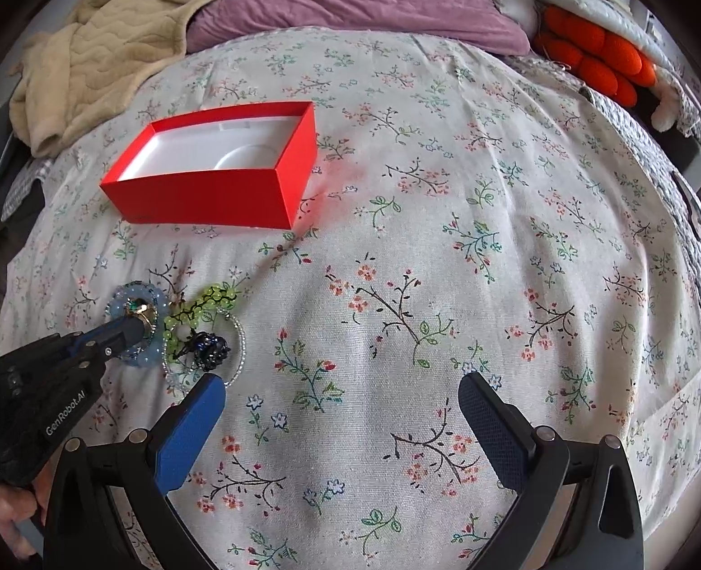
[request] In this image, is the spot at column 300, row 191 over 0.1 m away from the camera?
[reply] yes
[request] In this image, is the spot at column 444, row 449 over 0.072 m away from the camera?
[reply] yes
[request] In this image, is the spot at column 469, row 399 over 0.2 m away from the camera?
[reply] no
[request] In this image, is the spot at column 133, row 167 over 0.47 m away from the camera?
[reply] no
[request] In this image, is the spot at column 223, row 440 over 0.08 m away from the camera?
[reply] yes
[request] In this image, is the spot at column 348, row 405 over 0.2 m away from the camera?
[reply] no
